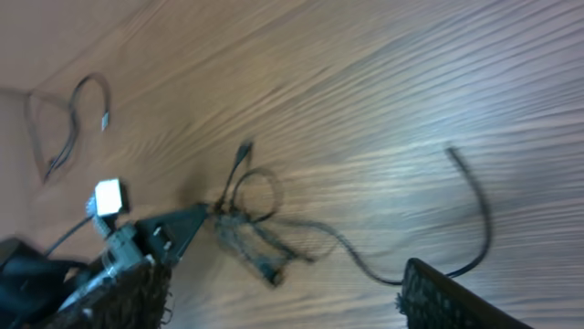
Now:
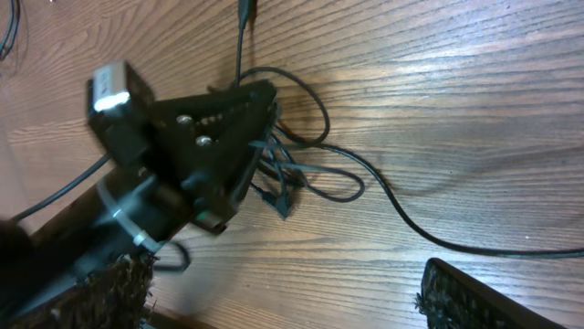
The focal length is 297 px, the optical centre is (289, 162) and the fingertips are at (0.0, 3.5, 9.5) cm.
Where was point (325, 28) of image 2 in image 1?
[297, 143]
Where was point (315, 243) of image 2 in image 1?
[300, 301]
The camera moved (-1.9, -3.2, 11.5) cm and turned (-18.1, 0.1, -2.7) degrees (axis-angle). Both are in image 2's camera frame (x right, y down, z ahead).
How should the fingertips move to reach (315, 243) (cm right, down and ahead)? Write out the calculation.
Match in image 1: (300, 301)
Lens distortion: small
With the camera's turn undone = (300, 301) rotated by (18.1, -0.1, 2.7) degrees = (295, 199)
Disparity in y = 199 − 243 = -44 px
Pixels from centre = 199 − 162 = 37 px
Depth = (focal length × move down − pixels from centre × move ahead) ÷ disparity = (297 × (-3.2) − 37 × 11.5) ÷ (-44) = (-950.4 − 425.5) ÷ (-44) = -1375.9 ÷ (-44) = 31.3 cm
Right of the camera = (x − centre x) × depth ÷ focal length = (315 − 289) × 31.3 ÷ 297 = 2.7 cm
Down from the camera = (y − centre y) × depth ÷ focal length = (243 − 162) × 31.3 ÷ 297 = 8.5 cm
Offset = (right, down, depth) − fingertips = (2.7, 8.5, 31.3) − (0.0, 3.5, 9.5) = (2.7, 5.0, 21.8) cm
Between the fingers? no
